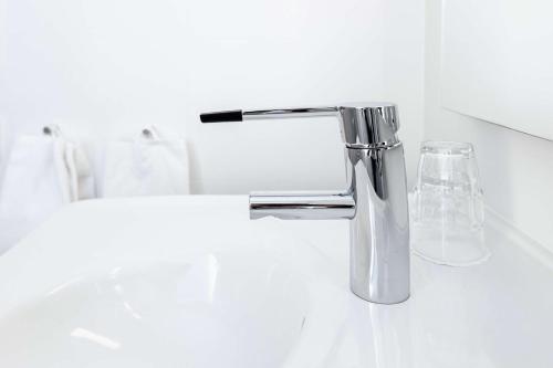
Input: Determine the distance from the drinking glass seen at (448, 206) to the faucet lever handle seen at (348, 116). [mm]
Output: approximately 153 mm
Input: Tell me which of the drinking glass and the faucet lever handle seen at (348, 116) is more distant from the lens.
Output: the drinking glass
Input: Give your best guess for how wide the drinking glass is. [mm]
Output: approximately 62 mm
